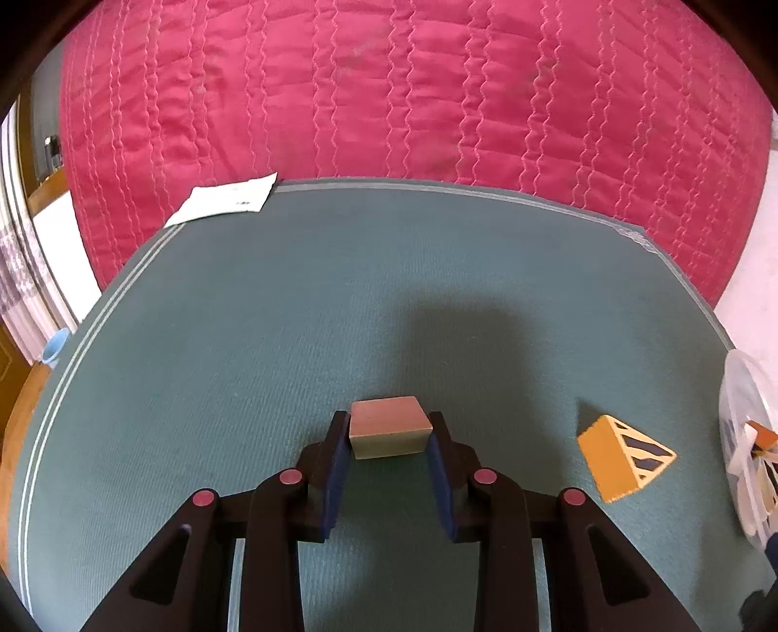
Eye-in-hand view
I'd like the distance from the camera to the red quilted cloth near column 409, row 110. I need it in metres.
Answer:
0.313 m
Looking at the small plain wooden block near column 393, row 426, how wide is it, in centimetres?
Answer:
3.1 cm
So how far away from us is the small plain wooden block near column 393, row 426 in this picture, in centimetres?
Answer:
10.9 cm
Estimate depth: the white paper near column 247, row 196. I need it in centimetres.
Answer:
32.1 cm
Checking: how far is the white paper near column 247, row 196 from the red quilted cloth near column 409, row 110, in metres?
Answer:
0.242 m
